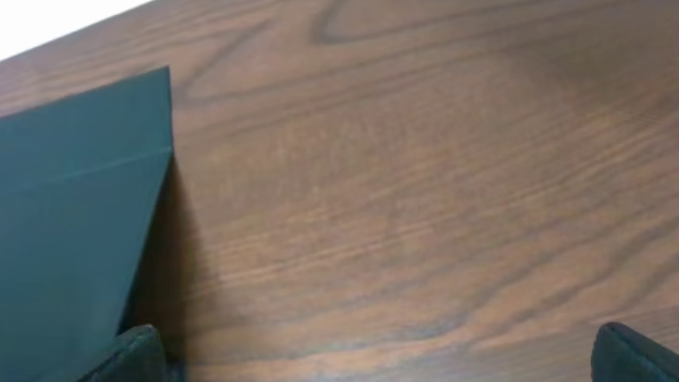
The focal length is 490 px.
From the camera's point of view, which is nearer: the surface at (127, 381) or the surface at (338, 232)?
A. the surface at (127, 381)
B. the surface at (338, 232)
A.
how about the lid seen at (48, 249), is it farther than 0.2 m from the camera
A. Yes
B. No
A.
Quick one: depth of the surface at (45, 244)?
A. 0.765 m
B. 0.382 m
B.
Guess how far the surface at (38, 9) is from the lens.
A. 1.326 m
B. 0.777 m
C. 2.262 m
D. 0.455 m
D.
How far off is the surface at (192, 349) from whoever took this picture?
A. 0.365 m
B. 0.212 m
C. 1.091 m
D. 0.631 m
A.
